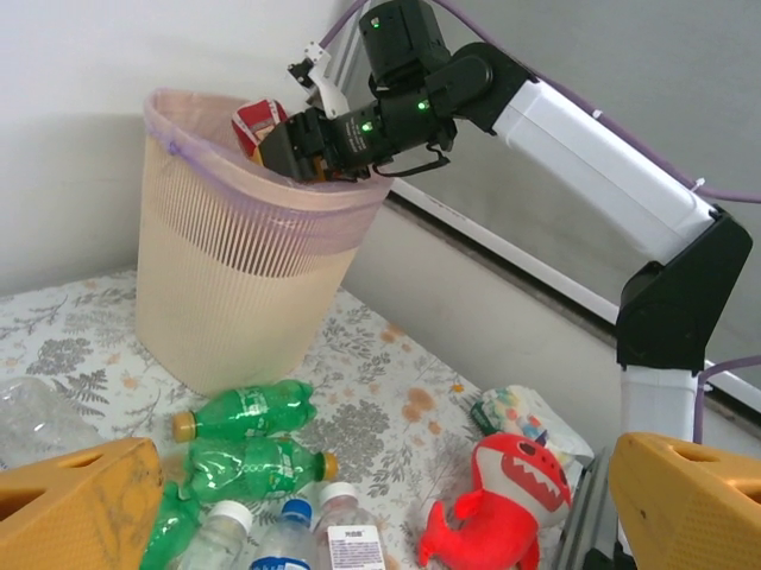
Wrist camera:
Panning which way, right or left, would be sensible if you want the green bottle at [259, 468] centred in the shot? left
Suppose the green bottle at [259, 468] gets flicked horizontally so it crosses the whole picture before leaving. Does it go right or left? right
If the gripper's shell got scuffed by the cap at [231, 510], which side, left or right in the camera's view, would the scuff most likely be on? left
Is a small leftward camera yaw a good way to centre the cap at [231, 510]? yes
